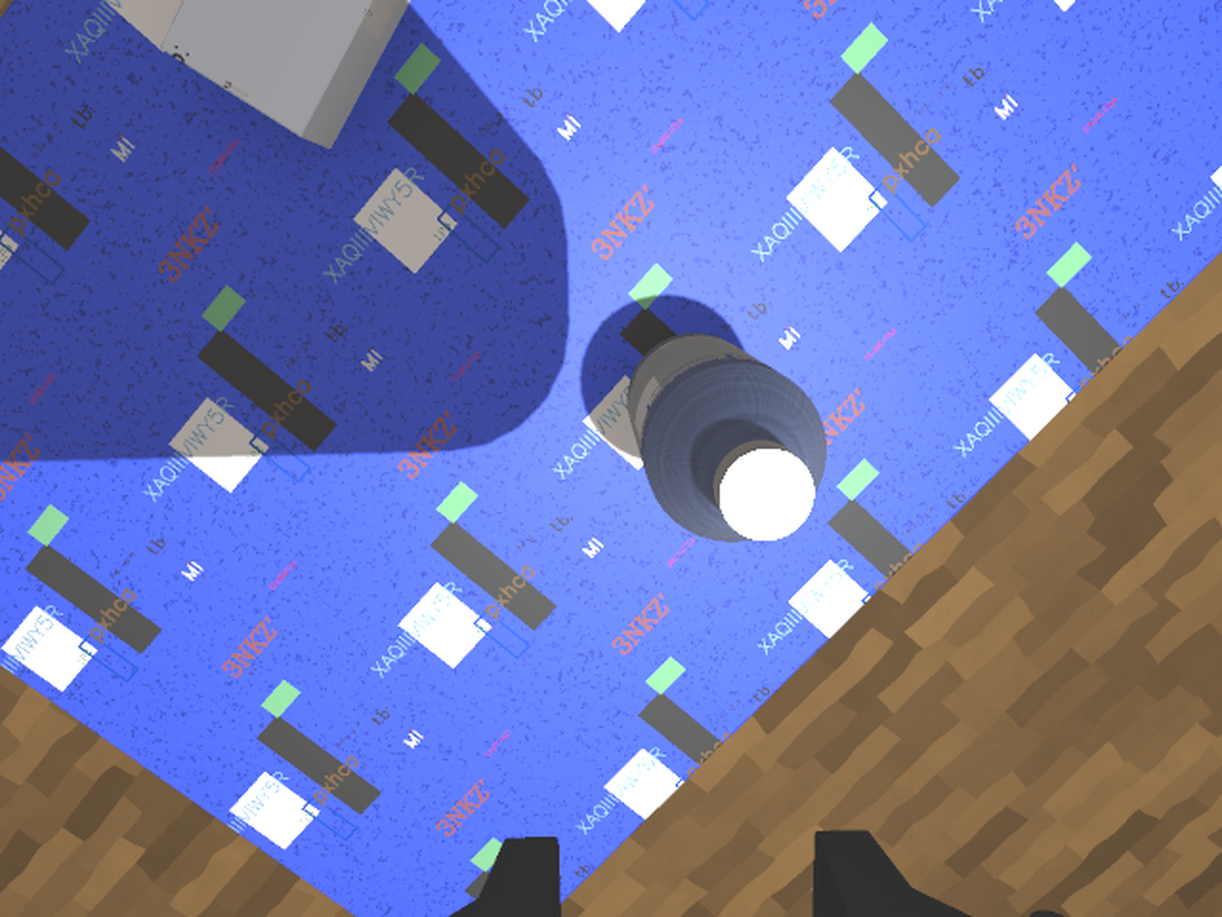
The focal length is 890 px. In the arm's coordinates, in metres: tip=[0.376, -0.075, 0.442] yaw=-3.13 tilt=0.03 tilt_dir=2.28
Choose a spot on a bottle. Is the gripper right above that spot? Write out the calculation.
Bottle: pixel (724, 438)
Where the gripper would land: (608, 416)
Error right in the picture ≈ 0.035 m
Error up in the picture ≈ 0.021 m (as if seen from straight overhead; perspective puts the point's pixel below the landing spot)
Picture right, in the arm's axes = (cos(yaw), sin(yaw)) = (cos(-3.13), sin(-3.13)) = (-1.000, -0.012)
Picture up, in the arm's axes = (-sin(yaw), cos(yaw)) = (0.012, -1.000)
Move = error right · picture right + error up · picture up = 0.035 · (-1.000, -0.012) + 0.021 · (0.012, -1.000) = (-0.035, -0.021) m
Goal = tip + move = (0.376, -0.075) + (-0.035, -0.021) = (0.341, -0.096) m
Length of the move = √((-0.035)² + (-0.021)²) = 0.041 m
Lined up (within 0.02 m)? 0.041 ≥ 0.02, so no
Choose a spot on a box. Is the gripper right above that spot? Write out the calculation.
Box: pixel (287, 54)
Where the gripper would land: (608, 416)
Error right in the picture ≈ -0.134 m
Error up in the picture ≈ 0.166 m
Picture right, in the arm's axes = (cos(yaw), sin(yaw)) = (cos(-3.13), sin(-3.13)) = (-1.000, -0.012)
Picture up, in the arm's axes = (-sin(yaw), cos(yaw)) = (0.012, -1.000)
Move = error right · picture right + error up · picture up = -0.134 · (-1.000, -0.012) + 0.166 · (0.012, -1.000) = (0.136, -0.164) m
Goal = tip + move = (0.376, -0.075) + (0.136, -0.164) = (0.512, -0.239) m
Length of the move = √(0.136² + (-0.164)²) = 0.213 m
Lined up (within 0.02 m)? 0.213 ≥ 0.02, so no
